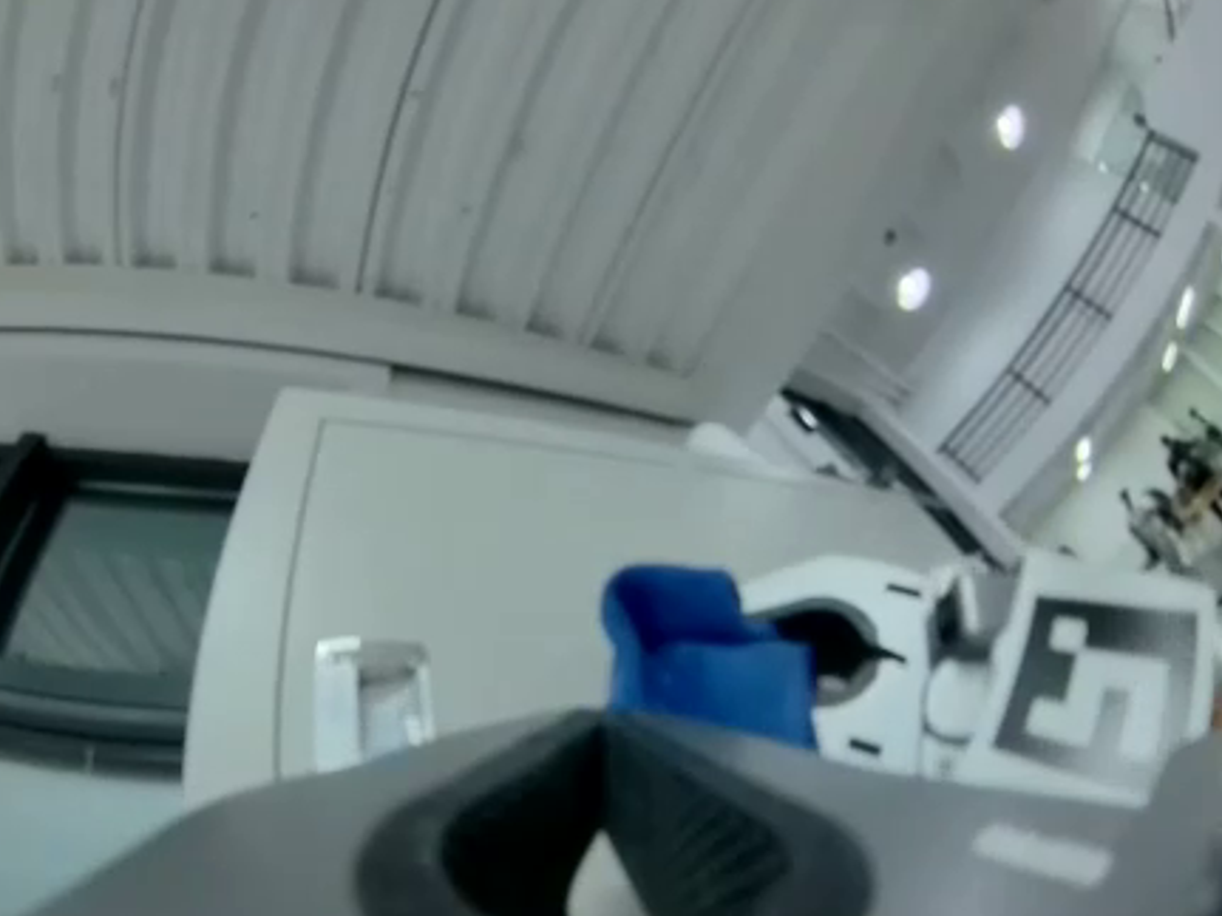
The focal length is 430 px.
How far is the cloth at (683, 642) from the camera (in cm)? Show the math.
True span ≈ 7.8 cm
Opposite edges: (605, 627), (814, 669)
Span in pixels = √((814 - 605)² + (669 - 627)²) = 213 px
Distance = focal length · true span / span in pixels = 430 · 7.8 / 213 = 15.7 cm
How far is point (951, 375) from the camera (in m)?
4.14
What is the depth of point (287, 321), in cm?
92.8
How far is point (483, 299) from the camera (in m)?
1.24
